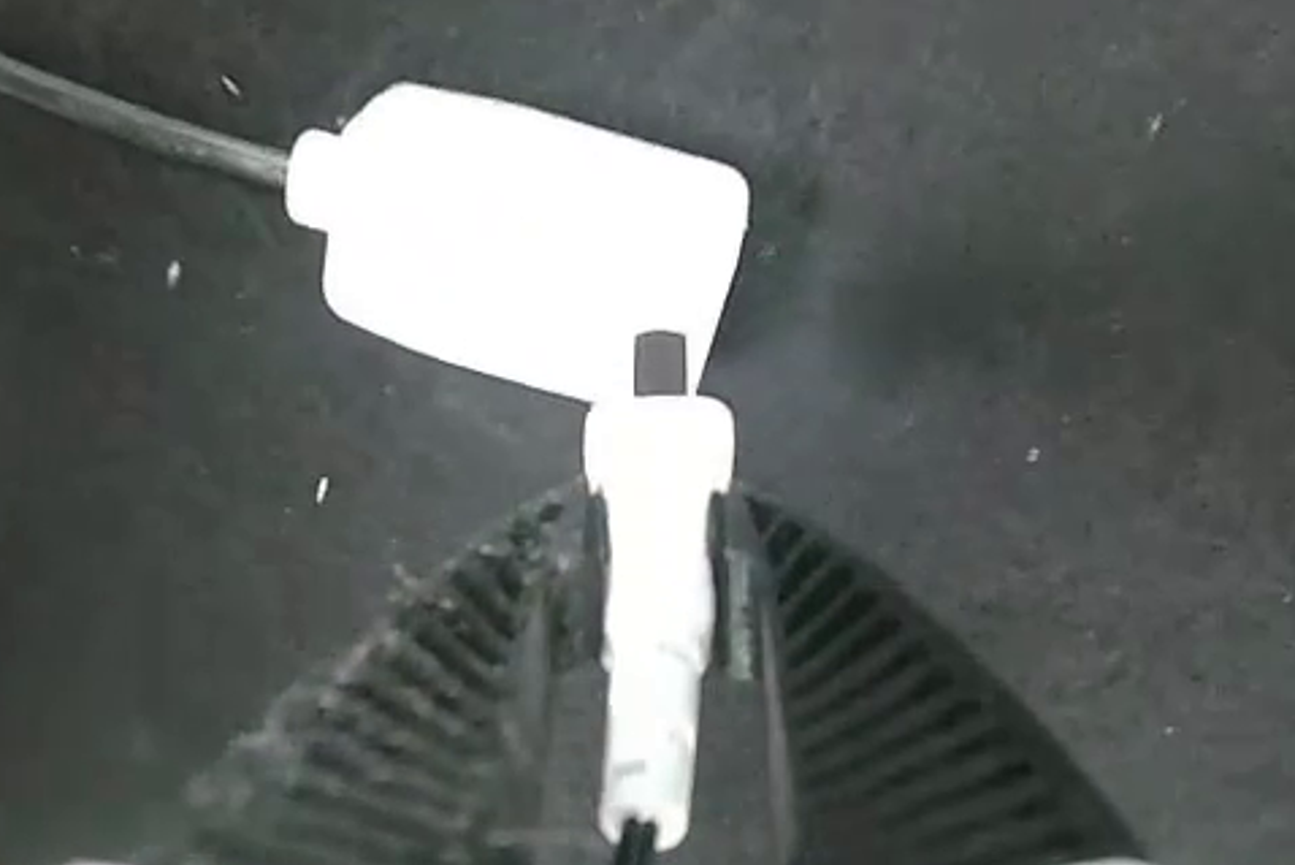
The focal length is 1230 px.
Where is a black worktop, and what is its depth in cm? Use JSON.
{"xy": [1174, 44], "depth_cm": 15.1}
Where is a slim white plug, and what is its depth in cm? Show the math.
Location: (656, 584)
Edges: (658, 397), (658, 844)
Size in the image = 844 - 397 = 447 px
Physical size ≈ 4.4 cm
Distance = focal length × physical size / size in the image = 1230 × 4.4 / 447 = 12.1 cm
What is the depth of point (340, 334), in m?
0.17
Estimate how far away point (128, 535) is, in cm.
19.3
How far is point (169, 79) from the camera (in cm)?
15.8
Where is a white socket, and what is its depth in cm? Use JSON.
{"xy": [521, 237], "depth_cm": 14.8}
